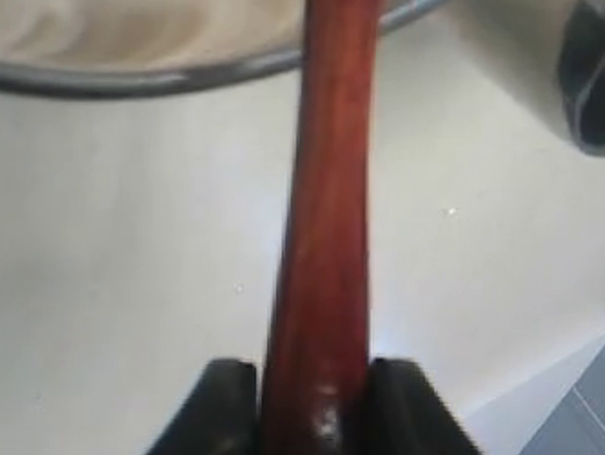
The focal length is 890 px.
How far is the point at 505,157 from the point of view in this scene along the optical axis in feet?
1.142

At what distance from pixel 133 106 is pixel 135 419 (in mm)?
180

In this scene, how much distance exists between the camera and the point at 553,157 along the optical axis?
37.5 centimetres

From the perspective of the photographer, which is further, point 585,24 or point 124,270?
point 124,270

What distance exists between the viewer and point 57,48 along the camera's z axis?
9.1cm

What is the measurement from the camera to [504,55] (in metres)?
0.152

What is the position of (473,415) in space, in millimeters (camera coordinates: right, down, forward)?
(128, 141, 677)

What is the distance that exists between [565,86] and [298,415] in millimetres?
70

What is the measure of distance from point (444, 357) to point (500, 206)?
16.6cm

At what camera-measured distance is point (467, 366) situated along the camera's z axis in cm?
58.0

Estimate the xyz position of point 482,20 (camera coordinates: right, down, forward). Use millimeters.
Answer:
(31, -35, 151)

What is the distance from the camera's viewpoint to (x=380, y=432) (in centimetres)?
10.0

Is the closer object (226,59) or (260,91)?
(226,59)

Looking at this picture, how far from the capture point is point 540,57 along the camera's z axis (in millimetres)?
143

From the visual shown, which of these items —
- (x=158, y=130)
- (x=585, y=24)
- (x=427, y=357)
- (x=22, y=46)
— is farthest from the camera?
(x=427, y=357)

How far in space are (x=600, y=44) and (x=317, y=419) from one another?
0.070 m

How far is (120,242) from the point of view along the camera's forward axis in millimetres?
248

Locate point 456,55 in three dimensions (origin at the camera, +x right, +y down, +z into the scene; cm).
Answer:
(4.6, -5.2, 26.6)

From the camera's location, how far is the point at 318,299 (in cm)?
10.8

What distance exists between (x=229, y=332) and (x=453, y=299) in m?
0.157

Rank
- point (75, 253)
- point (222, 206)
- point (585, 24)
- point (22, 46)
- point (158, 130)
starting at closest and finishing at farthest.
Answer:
1. point (22, 46)
2. point (585, 24)
3. point (158, 130)
4. point (75, 253)
5. point (222, 206)

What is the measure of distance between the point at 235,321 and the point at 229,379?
223mm

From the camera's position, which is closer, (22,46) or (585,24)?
(22,46)
